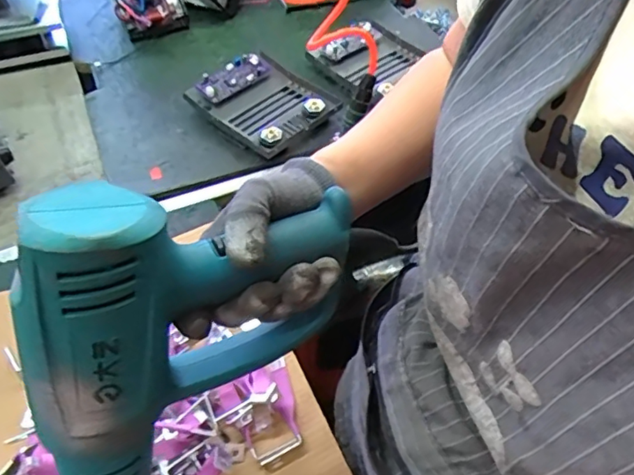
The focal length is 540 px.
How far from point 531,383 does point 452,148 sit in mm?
115

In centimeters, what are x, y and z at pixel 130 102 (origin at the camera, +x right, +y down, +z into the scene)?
(-27.7, -20.3, 82.2)

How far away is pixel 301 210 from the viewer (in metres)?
0.347

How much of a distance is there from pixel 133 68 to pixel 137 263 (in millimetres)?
680

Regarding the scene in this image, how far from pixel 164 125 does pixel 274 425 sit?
18.51 inches

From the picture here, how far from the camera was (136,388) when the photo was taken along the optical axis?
12.06 inches

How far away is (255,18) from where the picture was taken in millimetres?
985

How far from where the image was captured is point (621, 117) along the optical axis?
19.2 centimetres

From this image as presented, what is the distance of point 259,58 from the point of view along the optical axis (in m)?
0.829

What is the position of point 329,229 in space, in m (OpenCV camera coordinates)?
(0.009, -0.005, 0.346)

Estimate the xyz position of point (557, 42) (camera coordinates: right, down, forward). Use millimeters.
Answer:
(103, -84, 226)

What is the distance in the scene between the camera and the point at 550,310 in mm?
224

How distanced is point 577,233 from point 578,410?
0.078 meters

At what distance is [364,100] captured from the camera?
2.214ft

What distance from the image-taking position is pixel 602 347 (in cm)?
20.2

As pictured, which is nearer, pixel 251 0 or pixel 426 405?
pixel 426 405

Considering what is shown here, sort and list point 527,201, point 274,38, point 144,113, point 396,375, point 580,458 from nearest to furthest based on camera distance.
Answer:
point 527,201, point 580,458, point 396,375, point 144,113, point 274,38

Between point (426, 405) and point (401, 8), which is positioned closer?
point (426, 405)

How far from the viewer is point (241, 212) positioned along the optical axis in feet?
1.017

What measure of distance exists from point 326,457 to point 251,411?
8.0cm

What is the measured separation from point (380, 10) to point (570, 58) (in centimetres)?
88.8

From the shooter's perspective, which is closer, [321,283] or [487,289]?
[487,289]

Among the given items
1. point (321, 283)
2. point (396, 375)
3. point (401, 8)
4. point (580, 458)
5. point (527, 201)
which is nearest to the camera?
point (527, 201)
